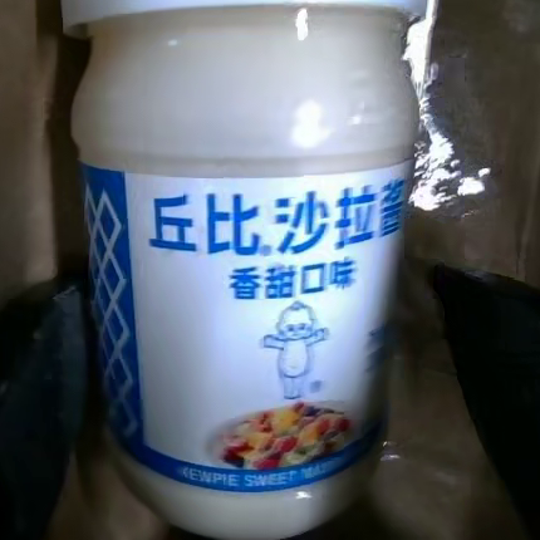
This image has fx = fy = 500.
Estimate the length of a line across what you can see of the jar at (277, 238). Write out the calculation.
Real size ≈ 4.8 cm
Edges: (89, 238), (402, 238)
Size in the image = 402 − 89 = 313 px
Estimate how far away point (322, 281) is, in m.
0.07
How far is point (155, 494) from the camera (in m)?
0.08
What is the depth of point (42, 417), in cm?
6.9
